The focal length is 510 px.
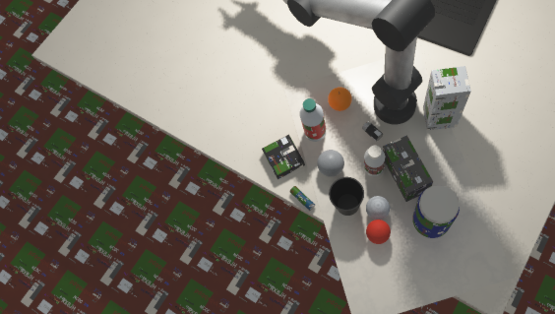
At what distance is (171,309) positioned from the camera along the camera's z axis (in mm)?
1849

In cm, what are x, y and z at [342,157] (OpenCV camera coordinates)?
(16.6, 0.0, 128.8)

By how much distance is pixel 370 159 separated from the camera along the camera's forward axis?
1.179m

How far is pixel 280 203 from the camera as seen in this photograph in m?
1.922

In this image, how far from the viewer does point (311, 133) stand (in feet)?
4.159

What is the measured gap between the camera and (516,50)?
1315 mm

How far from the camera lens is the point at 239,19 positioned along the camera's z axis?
1490 millimetres

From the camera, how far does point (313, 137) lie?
1.289 meters

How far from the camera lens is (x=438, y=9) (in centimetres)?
138.3

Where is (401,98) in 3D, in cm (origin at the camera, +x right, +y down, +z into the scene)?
(29.0, -13.5, 117.6)

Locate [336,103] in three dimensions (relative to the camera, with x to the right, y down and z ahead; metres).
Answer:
(0.149, -0.134, 1.292)

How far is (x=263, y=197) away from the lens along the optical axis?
6.372ft
